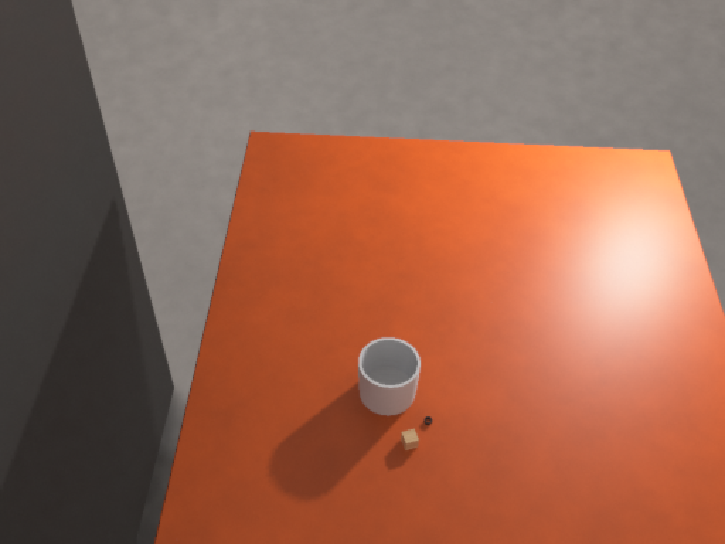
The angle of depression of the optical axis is 47 degrees.
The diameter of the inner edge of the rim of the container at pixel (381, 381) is 6.8 centimeters.
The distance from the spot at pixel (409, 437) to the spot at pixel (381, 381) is 9.1 centimeters.
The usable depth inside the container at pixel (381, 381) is 5.5 centimeters.
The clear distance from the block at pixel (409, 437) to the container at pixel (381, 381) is 3.4 centimeters.
